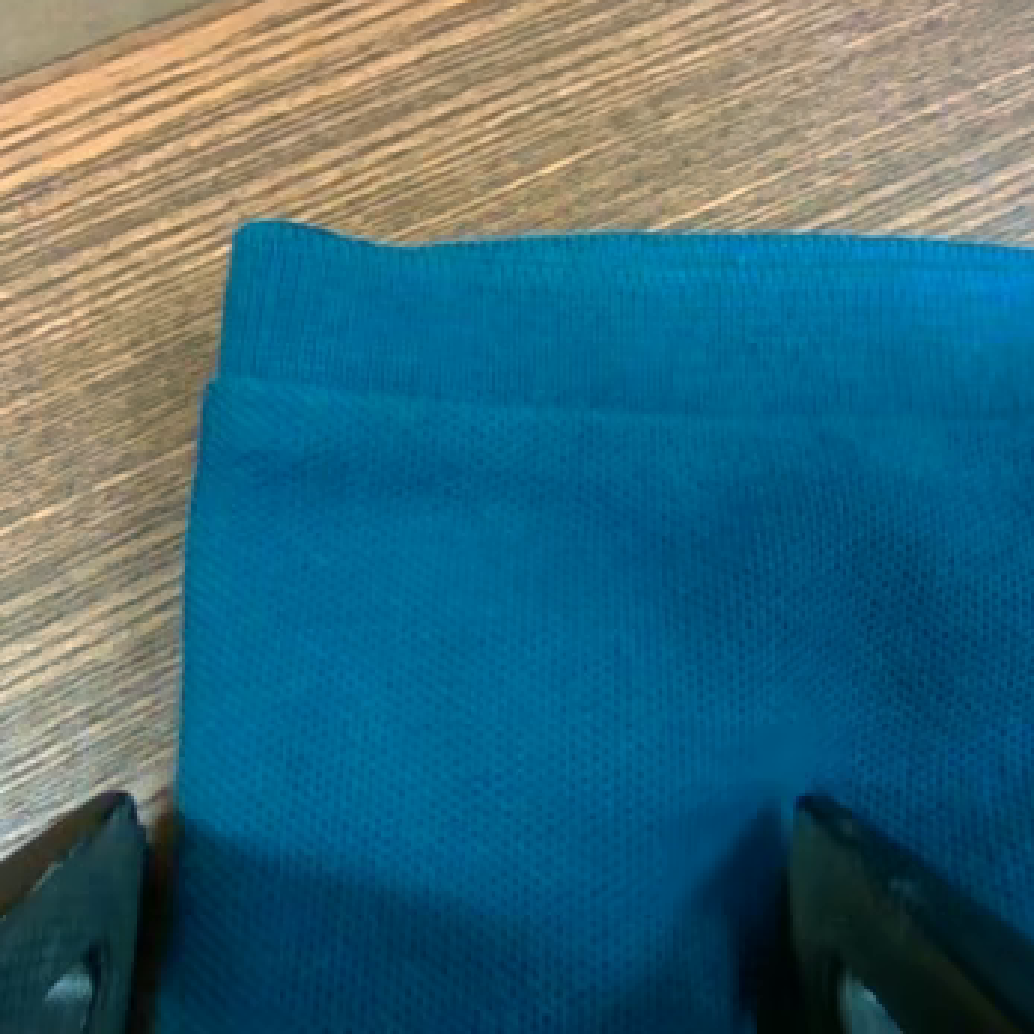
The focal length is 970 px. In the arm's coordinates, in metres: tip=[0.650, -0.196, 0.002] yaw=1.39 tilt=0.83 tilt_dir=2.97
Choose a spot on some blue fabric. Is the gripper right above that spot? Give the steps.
Blue fabric: pixel (704, 525)
Going straight down, the gripper lands at: (464, 842)
Gap right in the image ~ 0.027 m
Gap up in the image ~ 0.034 m
Image right, in the arm's axes = (cos(yaw), sin(yaw)) = (cos(1.39), sin(1.39)) = (0.180, 0.984)
Image up, in the arm's axes = (-sin(yaw), cos(yaw)) = (-0.984, 0.180)
Move = gap right * image right + gap up * image up = 0.027 * (0.180, 0.984) + 0.034 * (-0.984, 0.180) = (-0.029, 0.033) m
Target = tip + move = (0.650, -0.196) + (-0.029, 0.033) = (0.621, -0.163) m
Distance to move = sqrt((-0.029)**2 + 0.033**2) = 0.044 m
Lined up (within 0.02 m)? 0.044 >= 0.02, so no
